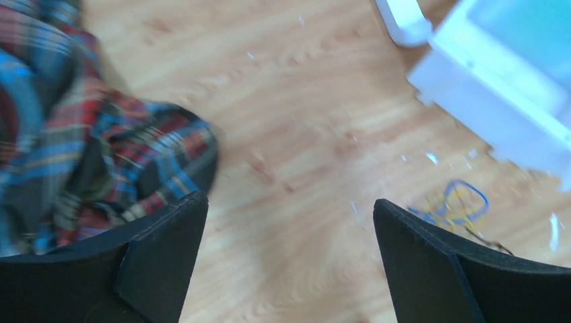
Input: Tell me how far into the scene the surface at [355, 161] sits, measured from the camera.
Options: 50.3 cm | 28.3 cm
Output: 28.3 cm
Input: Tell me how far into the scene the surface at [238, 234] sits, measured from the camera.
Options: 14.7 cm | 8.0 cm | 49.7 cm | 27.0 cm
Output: 27.0 cm
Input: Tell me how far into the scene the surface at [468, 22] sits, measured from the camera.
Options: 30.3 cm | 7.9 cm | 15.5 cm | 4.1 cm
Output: 30.3 cm
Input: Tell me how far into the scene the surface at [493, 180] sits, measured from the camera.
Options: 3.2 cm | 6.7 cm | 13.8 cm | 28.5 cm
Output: 28.5 cm
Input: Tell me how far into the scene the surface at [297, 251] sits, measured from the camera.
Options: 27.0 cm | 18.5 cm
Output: 27.0 cm
